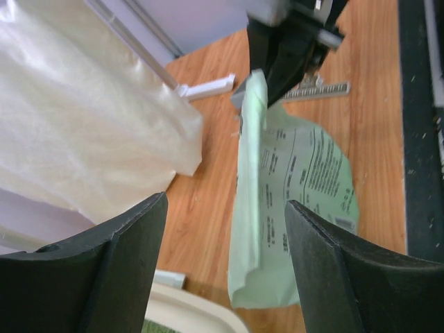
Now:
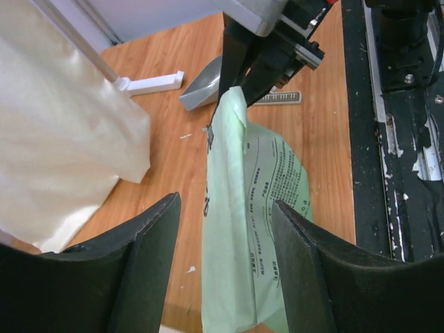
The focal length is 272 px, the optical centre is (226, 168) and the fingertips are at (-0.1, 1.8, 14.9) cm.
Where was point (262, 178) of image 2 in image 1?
[299, 166]
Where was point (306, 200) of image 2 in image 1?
[350, 188]
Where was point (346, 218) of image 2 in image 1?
[395, 209]
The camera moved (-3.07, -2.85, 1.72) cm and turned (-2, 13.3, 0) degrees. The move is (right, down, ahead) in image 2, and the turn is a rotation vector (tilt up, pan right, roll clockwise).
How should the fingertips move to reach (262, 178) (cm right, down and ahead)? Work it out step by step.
Match in image 1: (299, 166)
Lens distortion: small
With the camera's turn undone = (299, 166) rotated by (2, -13.3, 0) degrees = (234, 157)
Parallax in x = 234 - 262 = -28 px
Pixels from centre = 234 - 226 = 8 px
Depth = (focal length * move right - pixels from centre * move ahead) / parallax = (272 * (-3.07) - 8 * 1.72) / (-28) = (-835.04 - 13.76) / (-28) = -848.8 / (-28) = 30.3 cm
Right of the camera = (x - centre x) * depth / focal length = (262 - 226) * 30.3 / 272 = 4.0 cm
Down from the camera = (y - centre y) * depth / focal length = (178 - 168) * 30.3 / 272 = 1.1 cm
From the fingertips = (right, down, depth) - fingertips = (4.0, 1.1, 30.3) - (-0.1, 1.8, 14.9) = (4.1, -0.7, 15.4) cm
Would closing now pinch that exact spot? no
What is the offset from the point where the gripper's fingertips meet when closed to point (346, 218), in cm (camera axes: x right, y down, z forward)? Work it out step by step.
Match in image 1: (395, 209)
Lens distortion: small
With the camera's turn undone = (395, 209) rotated by (2, -13.3, 0) degrees = (317, 196)
Parallax in x = 317 - 346 = -29 px
Pixels from centre = 317 - 226 = 91 px
Depth = (focal length * move right - pixels from centre * move ahead) / parallax = (272 * (-3.07) - 91 * 1.72) / (-29) = (-835.04 - 156.52) / (-29) = -991.56 / (-29) = 34.2 cm
Right of the camera = (x - centre x) * depth / focal length = (346 - 226) * 34.2 / 272 = 15.1 cm
Down from the camera = (y - centre y) * depth / focal length = (218 - 168) * 34.2 / 272 = 6.3 cm
From the fingertips = (right, down, depth) - fingertips = (15.1, 6.3, 34.2) - (-0.1, 1.8, 14.9) = (15.2, 4.5, 19.3) cm
Would closing now pinch that exact spot? no
